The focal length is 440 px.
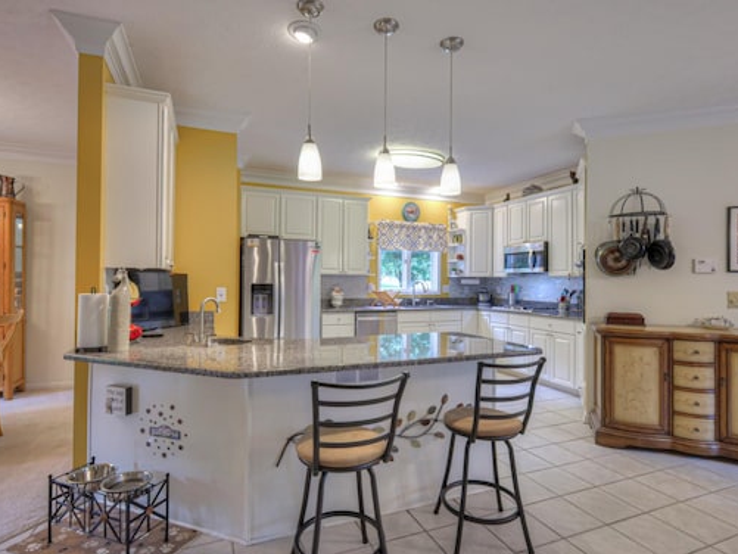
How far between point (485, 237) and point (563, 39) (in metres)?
3.93

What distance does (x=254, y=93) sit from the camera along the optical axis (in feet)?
10.7

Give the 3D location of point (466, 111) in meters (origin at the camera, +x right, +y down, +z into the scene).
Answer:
(0.79, -1.35, 3.56)

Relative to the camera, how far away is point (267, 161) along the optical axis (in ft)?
17.1

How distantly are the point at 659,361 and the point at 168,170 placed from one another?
3.80 m

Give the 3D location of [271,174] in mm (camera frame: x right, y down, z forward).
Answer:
(-1229, -1293, 5536)

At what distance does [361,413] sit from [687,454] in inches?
103

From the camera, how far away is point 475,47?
2.60 metres

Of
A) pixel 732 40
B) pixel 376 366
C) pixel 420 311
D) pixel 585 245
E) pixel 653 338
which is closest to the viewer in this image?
pixel 376 366

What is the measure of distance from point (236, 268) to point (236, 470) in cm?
208

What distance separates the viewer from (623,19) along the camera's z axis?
2317mm

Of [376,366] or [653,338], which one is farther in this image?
[653,338]

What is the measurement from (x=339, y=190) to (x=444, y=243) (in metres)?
1.79

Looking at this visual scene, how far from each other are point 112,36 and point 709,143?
427 centimetres

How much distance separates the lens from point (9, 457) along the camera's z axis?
9.82ft

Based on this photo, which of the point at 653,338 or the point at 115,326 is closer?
the point at 115,326

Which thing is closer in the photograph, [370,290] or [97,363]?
[97,363]

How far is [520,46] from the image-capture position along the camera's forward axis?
8.48 feet

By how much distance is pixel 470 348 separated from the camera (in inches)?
95.7

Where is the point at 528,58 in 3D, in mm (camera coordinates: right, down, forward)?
(984, -1354, 2716)

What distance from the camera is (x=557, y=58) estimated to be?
2716mm

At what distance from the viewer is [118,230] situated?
103 inches

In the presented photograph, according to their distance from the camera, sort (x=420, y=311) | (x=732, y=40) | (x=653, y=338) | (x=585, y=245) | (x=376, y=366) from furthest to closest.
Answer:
(x=420, y=311) > (x=585, y=245) > (x=653, y=338) > (x=732, y=40) > (x=376, y=366)
